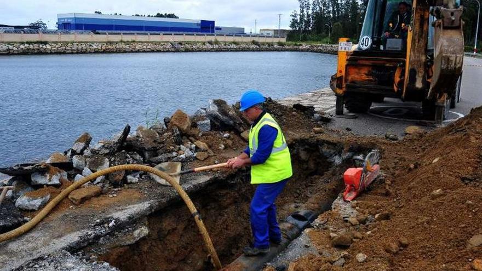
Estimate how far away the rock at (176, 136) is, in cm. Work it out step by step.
Opposite edges: (174, 126), (179, 144)
Actual size: about 33.5 cm
Apparent size = sqrt((179 - 174)^2 + (144 - 126)^2) = 19 px
Focal length: about 430 px
Distance from the camera = focal length * actual size / apparent size = 430 * 33.5 / 19 = 758.2 cm
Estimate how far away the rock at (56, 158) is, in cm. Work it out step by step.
Opposite edges: (46, 161), (69, 159)
Actual size: about 34.9 cm
Apparent size = sqrt((69 - 46)^2 + (161 - 159)^2) = 23 px
Distance from the camera = focal length * actual size / apparent size = 430 * 34.9 / 23 = 652.5 cm
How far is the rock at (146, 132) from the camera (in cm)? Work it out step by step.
Opposite edges: (136, 130), (158, 139)
Actual size: about 40.9 cm
Apparent size = sqrt((158 - 136)^2 + (139 - 130)^2) = 24 px
Distance from the camera = focal length * actual size / apparent size = 430 * 40.9 / 24 = 732.8 cm
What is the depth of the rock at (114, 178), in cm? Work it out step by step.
Opposite edges: (106, 177), (124, 177)
Actual size: about 25.2 cm
Apparent size = 124 - 106 = 18 px
Distance from the camera = focal length * actual size / apparent size = 430 * 25.2 / 18 = 602.0 cm
